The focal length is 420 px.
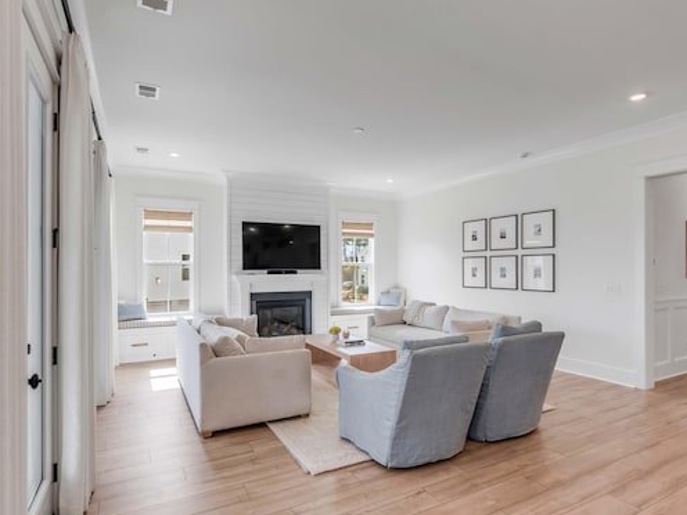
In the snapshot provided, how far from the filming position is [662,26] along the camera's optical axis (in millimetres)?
2641

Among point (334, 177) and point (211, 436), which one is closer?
point (211, 436)

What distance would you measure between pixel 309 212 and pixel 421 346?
4867mm

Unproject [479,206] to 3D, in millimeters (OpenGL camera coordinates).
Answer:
(2129, 783, -6550)

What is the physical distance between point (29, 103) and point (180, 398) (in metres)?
3.16

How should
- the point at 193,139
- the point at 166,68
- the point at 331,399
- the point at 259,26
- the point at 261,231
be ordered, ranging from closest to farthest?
the point at 259,26 → the point at 166,68 → the point at 331,399 → the point at 193,139 → the point at 261,231

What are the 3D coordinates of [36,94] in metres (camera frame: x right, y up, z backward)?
(-1.55, 0.82, -2.18)

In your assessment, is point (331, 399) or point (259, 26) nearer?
point (259, 26)

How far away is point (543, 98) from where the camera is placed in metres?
3.77

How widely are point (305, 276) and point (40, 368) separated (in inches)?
195

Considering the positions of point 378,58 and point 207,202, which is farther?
point 207,202

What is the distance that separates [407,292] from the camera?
26.8 feet

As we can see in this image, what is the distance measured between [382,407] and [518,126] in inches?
133

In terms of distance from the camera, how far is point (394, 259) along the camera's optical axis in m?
8.47

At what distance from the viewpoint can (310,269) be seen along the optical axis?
23.6ft

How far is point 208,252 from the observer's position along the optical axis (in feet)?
22.4

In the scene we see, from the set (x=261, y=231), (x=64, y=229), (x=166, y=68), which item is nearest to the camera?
(x=64, y=229)

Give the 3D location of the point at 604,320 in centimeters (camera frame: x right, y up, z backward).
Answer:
(304, -74, -485)

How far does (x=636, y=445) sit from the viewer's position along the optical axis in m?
3.10

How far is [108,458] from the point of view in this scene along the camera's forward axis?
9.80 ft

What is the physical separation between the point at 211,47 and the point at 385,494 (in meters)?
3.09

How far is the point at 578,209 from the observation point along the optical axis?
514cm

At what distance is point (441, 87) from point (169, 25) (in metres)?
2.09
